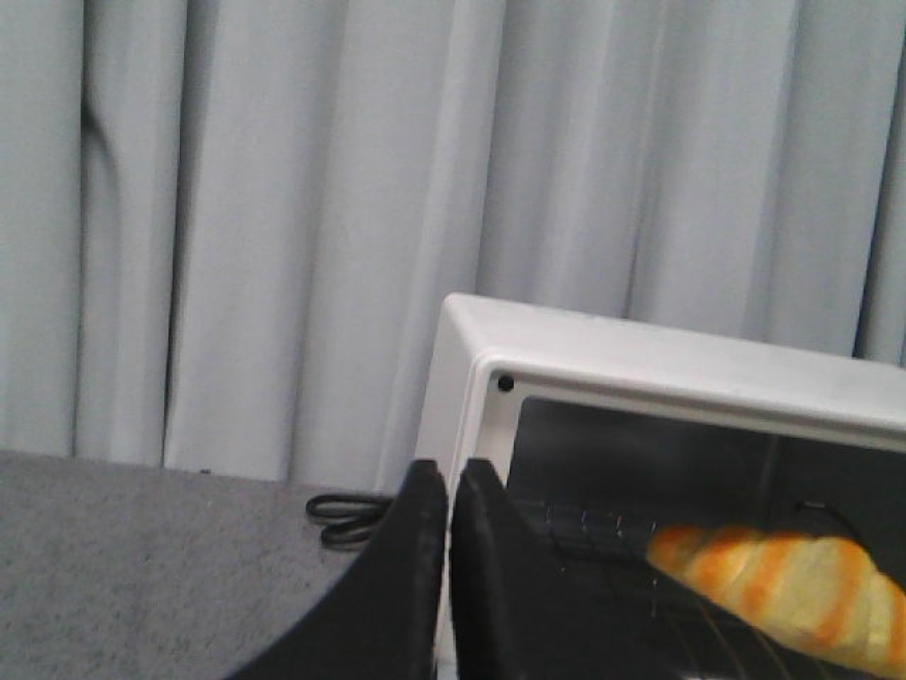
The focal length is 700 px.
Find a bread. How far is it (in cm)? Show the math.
Pixel: (786, 597)
Edge pixels: (769, 638), (800, 535)
Span in pixels = sqrt((800 - 769)^2 + (638 - 535)^2) = 108 px
Actual span ≈ 5.5 cm
Depth = focal length * actual span / span in pixels = 700 * 5.5 / 108 = 35.6 cm
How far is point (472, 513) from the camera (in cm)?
9.2
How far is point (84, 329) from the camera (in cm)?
60.2
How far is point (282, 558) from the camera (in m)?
0.507
